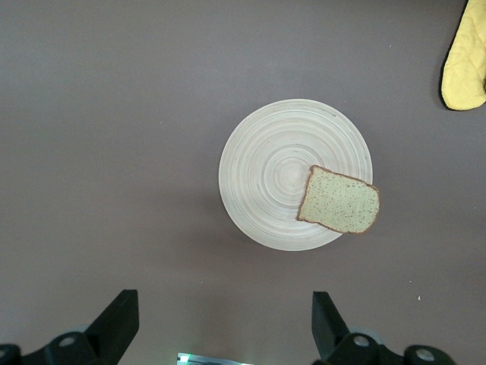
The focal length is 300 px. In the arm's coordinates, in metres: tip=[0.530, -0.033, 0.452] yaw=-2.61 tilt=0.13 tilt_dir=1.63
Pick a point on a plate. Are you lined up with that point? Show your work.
Plate: at (266, 174)
Where the gripper would land: (253, 171)
Offset right in the image ≈ 0.026 m
Offset up in the image ≈ -0.007 m
Image right, in the arm's axes = (cos(yaw), sin(yaw)) = (cos(-2.61), sin(-2.61)) = (-0.862, -0.507)
Image up, in the arm's axes = (-sin(yaw), cos(yaw)) = (0.507, -0.862)
Move = offset right * image right + offset up * image up = 0.026 * (-0.862, -0.507) + (-0.007) * (0.507, -0.862) = (-0.026, -0.007) m
New position = tip + move = (0.530, -0.033) + (-0.026, -0.007) = (0.504, -0.040) m
Length of the move = sqrt((-0.026)^2 + (-0.007)^2) = 0.027 m
Lined up (within 0.02 m)? 0.027 >= 0.02, so no
